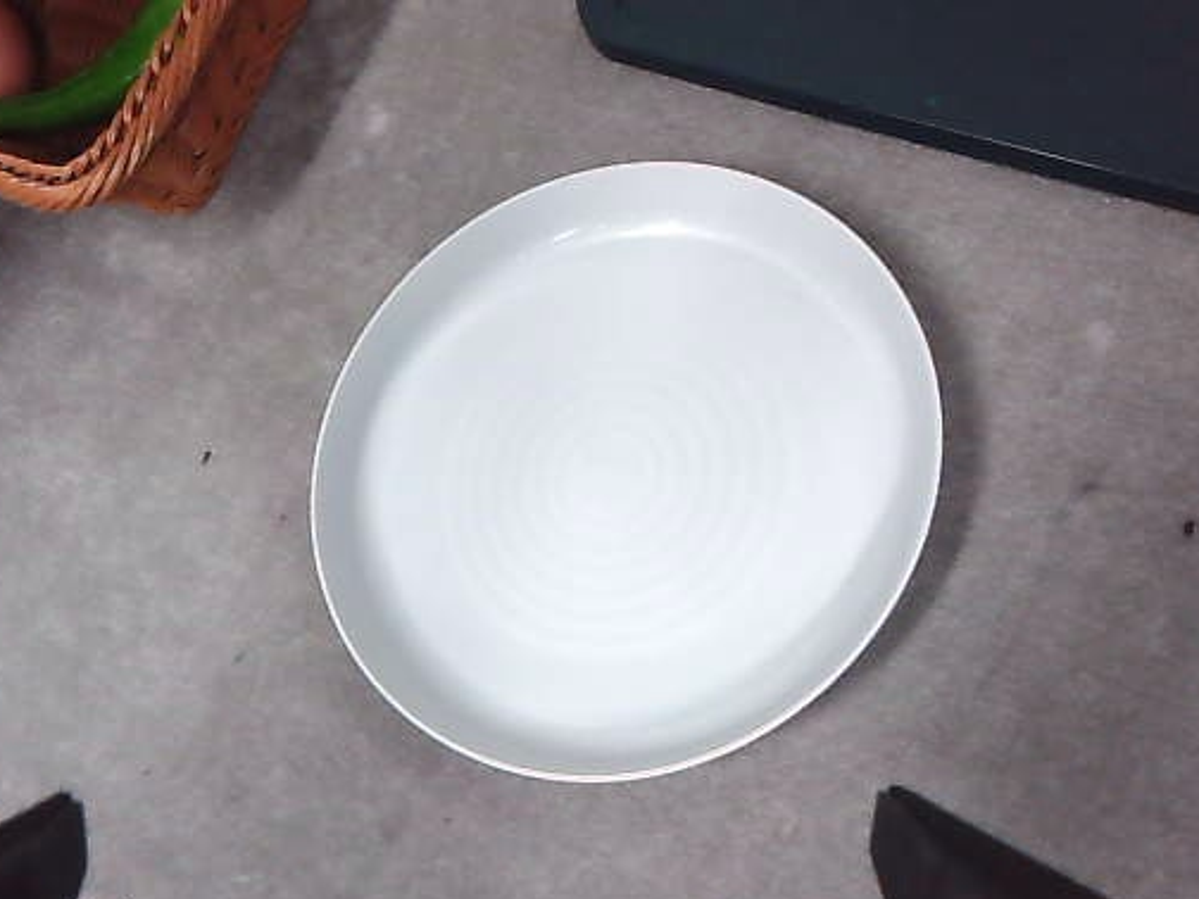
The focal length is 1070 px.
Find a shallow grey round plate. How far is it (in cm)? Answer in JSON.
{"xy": [624, 464], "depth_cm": 32.0}
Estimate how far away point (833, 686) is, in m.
0.286
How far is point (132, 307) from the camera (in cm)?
42.2
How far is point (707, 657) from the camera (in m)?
0.296
